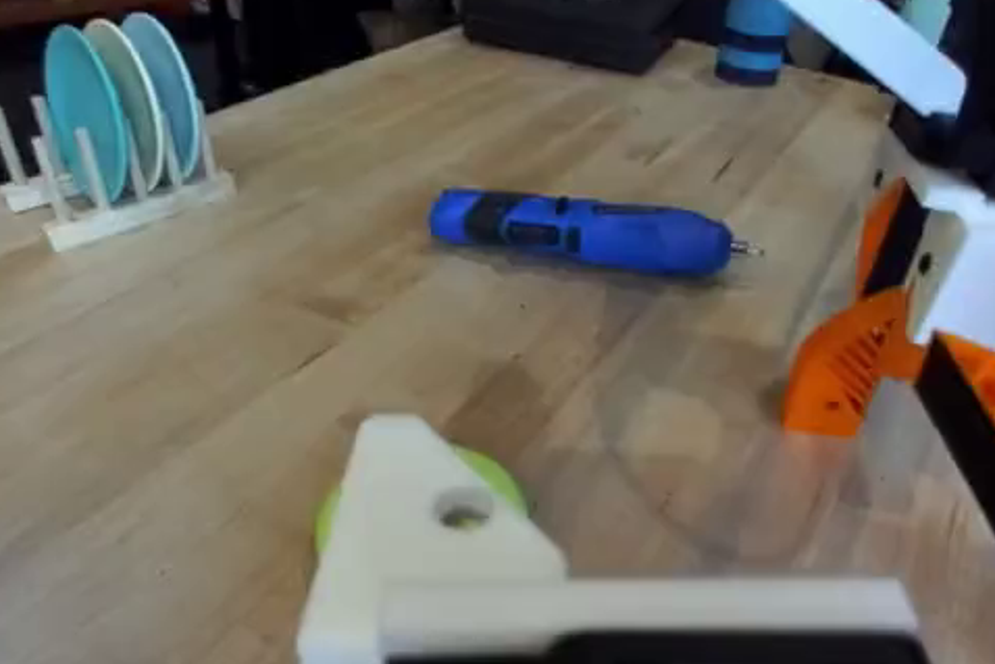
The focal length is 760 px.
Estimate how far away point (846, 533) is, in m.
0.358
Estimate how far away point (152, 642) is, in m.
0.289
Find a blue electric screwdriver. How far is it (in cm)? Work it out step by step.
Pixel: (585, 232)
Edge pixels: (429, 219), (754, 250)
Size in pixels = √((754 - 429)² + (250 - 219)²) = 326 px
Actual size ≈ 23.4 cm
Depth = focal length · actual size / size in pixels = 760 · 23.4 / 326 = 54.6 cm
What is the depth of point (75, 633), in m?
0.290
